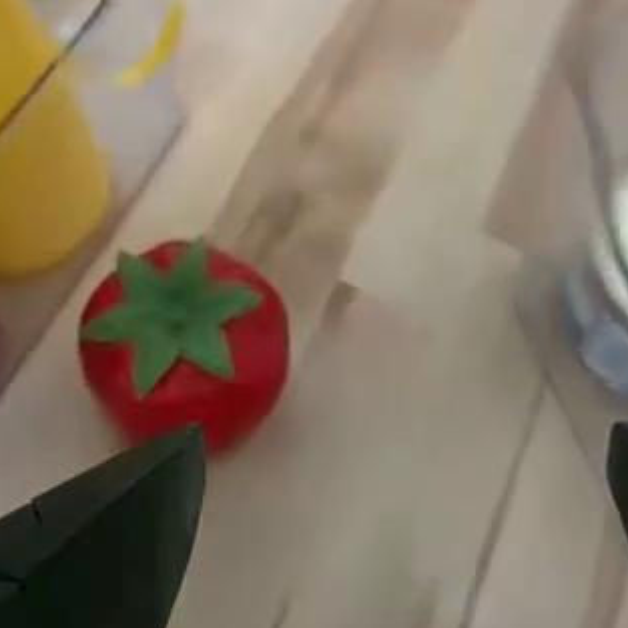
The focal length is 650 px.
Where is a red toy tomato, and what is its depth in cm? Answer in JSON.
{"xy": [183, 320], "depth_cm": 17.9}
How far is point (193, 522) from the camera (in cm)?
10.1
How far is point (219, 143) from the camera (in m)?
0.280
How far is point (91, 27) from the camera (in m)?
0.305
